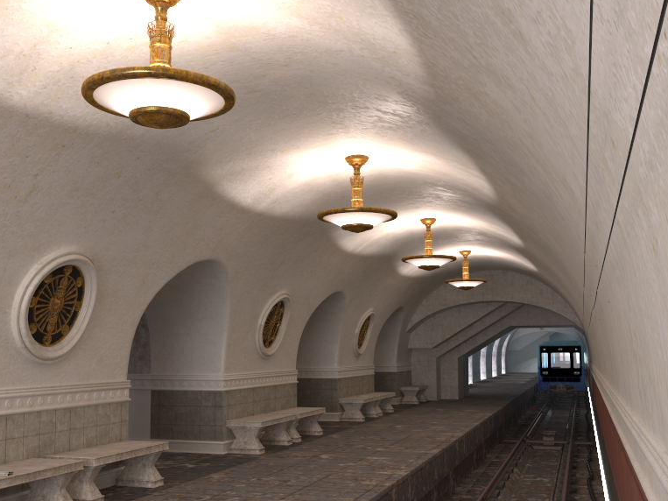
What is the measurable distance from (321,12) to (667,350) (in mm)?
3845

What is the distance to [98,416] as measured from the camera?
8862 mm

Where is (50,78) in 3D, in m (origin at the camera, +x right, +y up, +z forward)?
(-2.20, 1.34, 6.05)

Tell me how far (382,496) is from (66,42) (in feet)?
19.0

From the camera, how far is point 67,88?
6259 millimetres

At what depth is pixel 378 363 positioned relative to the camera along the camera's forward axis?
77.2 feet

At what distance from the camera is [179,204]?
908 centimetres

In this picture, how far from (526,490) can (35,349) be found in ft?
35.2

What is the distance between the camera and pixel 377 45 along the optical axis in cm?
555

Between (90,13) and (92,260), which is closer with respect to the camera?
(90,13)

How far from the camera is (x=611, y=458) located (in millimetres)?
8171

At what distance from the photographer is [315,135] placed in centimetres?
882

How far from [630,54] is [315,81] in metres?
5.80

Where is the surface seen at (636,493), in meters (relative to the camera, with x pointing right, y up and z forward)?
(1.67, -1.35, 4.29)

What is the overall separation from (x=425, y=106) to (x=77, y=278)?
4.12 metres

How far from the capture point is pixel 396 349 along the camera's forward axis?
76.9ft

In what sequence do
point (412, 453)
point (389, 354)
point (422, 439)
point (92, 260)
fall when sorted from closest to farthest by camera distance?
1. point (92, 260)
2. point (412, 453)
3. point (422, 439)
4. point (389, 354)

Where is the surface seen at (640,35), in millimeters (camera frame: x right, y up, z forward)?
(499, 349, 1293)

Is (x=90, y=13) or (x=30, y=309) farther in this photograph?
(x=30, y=309)

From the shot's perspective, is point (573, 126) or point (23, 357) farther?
point (23, 357)

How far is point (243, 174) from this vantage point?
9.42 m

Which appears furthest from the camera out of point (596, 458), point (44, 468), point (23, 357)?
point (596, 458)

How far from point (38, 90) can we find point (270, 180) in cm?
417
